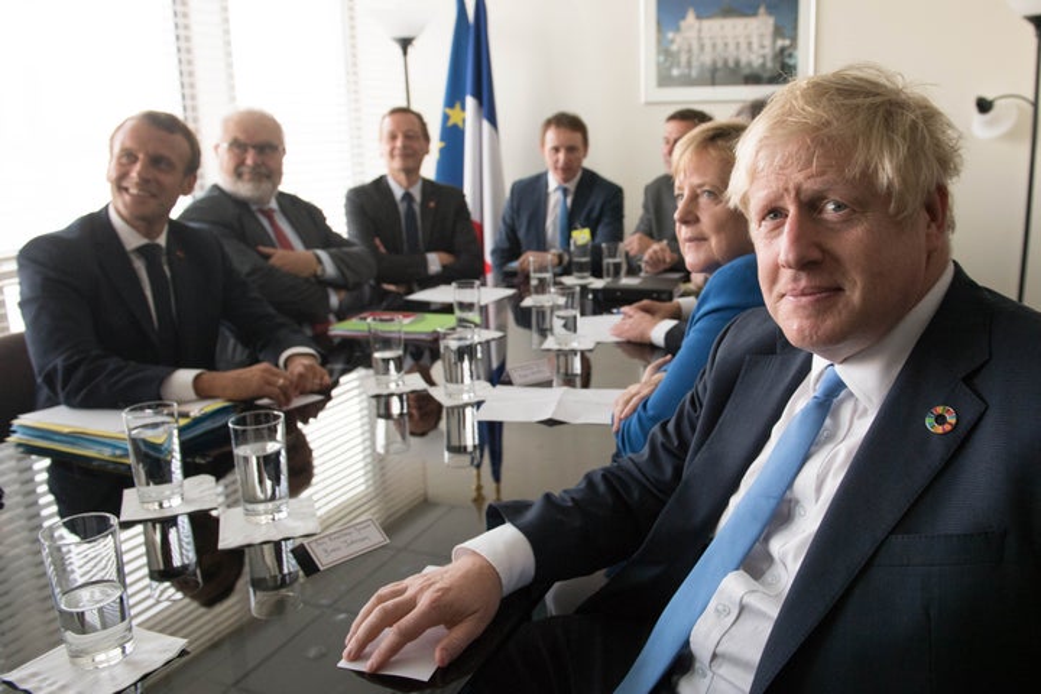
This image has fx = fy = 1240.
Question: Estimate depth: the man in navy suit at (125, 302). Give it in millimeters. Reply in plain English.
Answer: Along the camera's viewing axis, the man in navy suit at (125, 302) is 2088 millimeters out.

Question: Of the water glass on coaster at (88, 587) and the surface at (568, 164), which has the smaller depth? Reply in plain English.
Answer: Of the water glass on coaster at (88, 587) and the surface at (568, 164), the shallower in depth is the water glass on coaster at (88, 587).

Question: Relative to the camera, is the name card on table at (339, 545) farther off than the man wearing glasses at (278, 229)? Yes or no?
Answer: no

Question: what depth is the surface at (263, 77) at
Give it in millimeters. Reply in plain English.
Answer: From where the picture was taken, the surface at (263, 77) is about 4136 millimeters away.

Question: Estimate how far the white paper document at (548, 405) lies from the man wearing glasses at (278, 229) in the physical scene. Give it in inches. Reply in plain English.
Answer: The distance from the man wearing glasses at (278, 229) to the white paper document at (548, 405) is 53.3 inches.

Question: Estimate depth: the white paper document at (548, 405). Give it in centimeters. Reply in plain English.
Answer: The white paper document at (548, 405) is at a depth of 189.6 centimeters.

